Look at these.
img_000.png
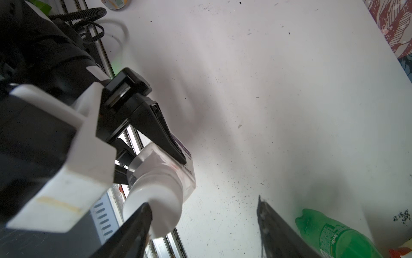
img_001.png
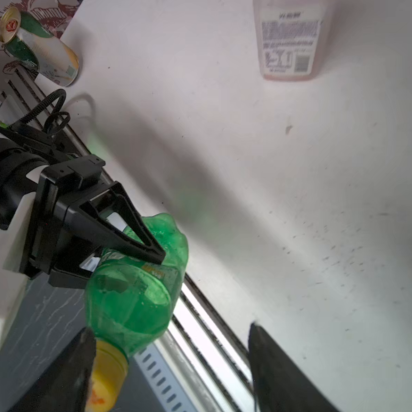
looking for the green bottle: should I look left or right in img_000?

right

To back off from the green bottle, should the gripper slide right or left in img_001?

right

